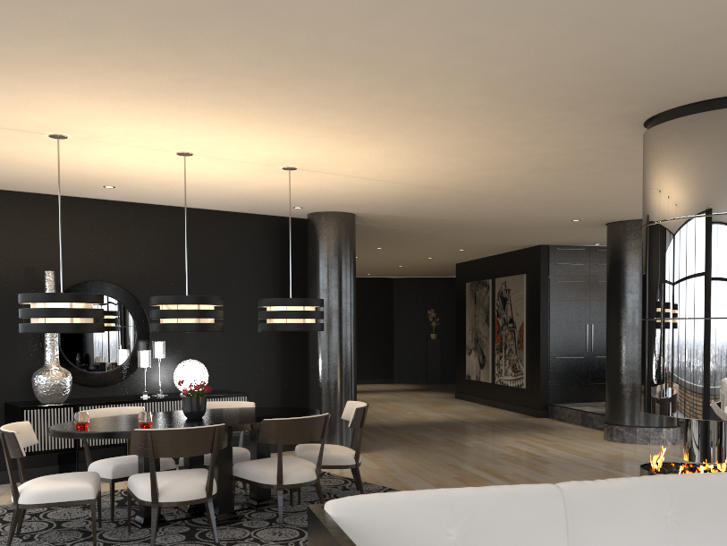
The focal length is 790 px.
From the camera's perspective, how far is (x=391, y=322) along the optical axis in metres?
20.3

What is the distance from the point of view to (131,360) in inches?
318

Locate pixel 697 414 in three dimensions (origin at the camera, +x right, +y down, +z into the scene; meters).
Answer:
(1.96, 0.82, 4.51)

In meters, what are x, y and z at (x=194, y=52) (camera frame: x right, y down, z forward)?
(-0.79, -1.02, 3.87)

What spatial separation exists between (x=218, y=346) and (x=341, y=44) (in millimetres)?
5477

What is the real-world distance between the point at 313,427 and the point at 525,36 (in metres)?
3.14

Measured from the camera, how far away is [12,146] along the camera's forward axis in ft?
19.0

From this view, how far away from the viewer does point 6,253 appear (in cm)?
749

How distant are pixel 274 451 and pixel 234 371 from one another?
1059 millimetres

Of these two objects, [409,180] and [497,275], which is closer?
[409,180]

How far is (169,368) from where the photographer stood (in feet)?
27.4

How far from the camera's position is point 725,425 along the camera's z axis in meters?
4.67

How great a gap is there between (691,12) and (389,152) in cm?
286

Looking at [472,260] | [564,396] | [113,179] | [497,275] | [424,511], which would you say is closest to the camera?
[424,511]

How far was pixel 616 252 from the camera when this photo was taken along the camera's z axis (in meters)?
9.79

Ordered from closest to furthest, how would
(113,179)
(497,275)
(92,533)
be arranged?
(92,533), (113,179), (497,275)

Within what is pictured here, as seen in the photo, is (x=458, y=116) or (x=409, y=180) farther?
(x=409, y=180)

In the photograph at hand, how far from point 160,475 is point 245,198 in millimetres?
3467

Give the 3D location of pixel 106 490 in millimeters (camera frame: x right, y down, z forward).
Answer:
(-2304, 1941, 6966)

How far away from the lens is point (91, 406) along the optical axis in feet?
23.8

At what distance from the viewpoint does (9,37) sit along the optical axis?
12.1ft

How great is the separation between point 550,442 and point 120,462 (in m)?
5.66

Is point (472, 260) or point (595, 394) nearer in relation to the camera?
point (595, 394)
